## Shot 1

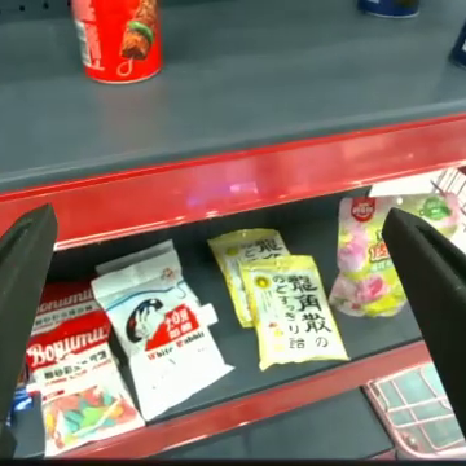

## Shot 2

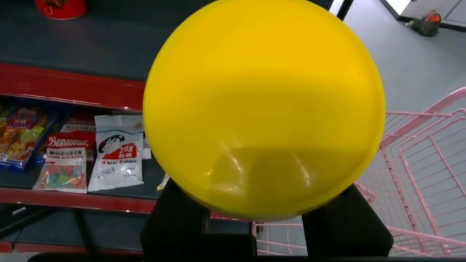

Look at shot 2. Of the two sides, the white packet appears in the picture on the left.
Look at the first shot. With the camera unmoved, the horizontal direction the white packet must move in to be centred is right.
